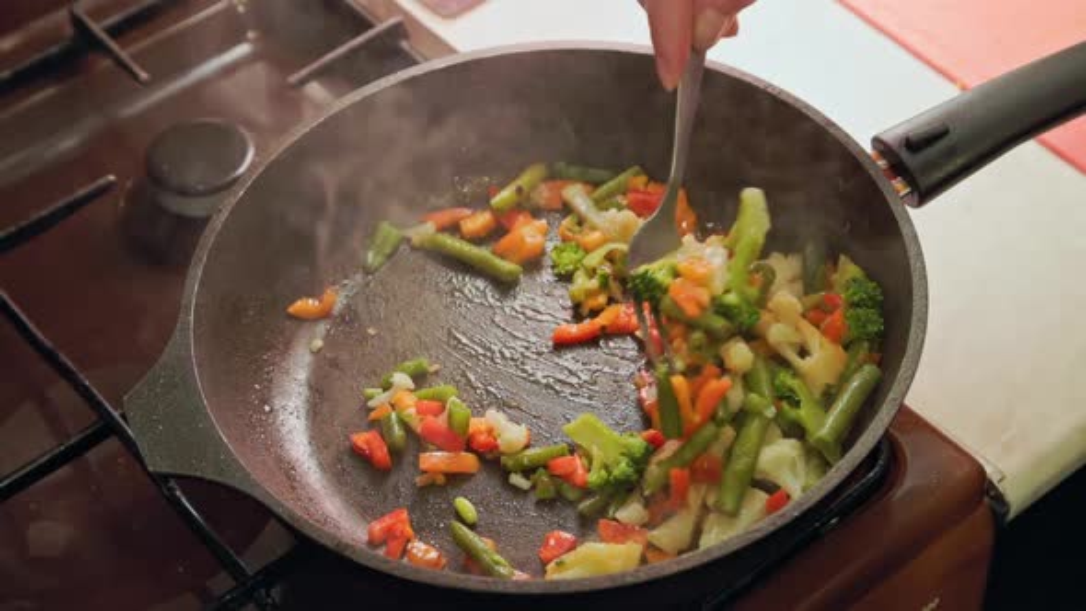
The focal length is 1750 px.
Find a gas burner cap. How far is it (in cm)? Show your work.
Location: (199, 157)
Edge pixels: (148, 166), (251, 148)
Apparent size = √((251 − 148)² + (166 − 148)²) = 105 px
Physical size ≈ 4.5 cm
Depth = focal length × physical size / apparent size = 1750 × 4.5 / 105 = 75.0 cm
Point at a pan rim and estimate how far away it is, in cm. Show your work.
Location: (643, 571)
Edge pixels: (184, 339), (919, 345)
Apparent size = √((919 − 184)² + (345 − 339)²) = 735 px
Physical size ≈ 24.7 cm
Depth = focal length × physical size / apparent size = 1750 × 24.7 / 735 = 58.8 cm
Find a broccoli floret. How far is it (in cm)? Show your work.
Location: (610, 453)
Edge pixels: (575, 420), (637, 481)
Apparent size = √((637 − 575)² + (481 − 420)²) = 87 px
Physical size ≈ 3.4 cm
Depth = focal length × physical size / apparent size = 1750 × 3.4 / 87 = 68.4 cm
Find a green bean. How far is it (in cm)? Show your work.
Location: (744, 455)
Edge pixels: (726, 512), (761, 396)
Apparent size = √((761 − 726)² + (512 − 396)²) = 121 px
Physical size ≈ 4.6 cm
Depth = focal length × physical size / apparent size = 1750 × 4.6 / 121 = 66.5 cm
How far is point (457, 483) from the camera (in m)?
0.694
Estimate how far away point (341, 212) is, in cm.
78.0
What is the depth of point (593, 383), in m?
0.720
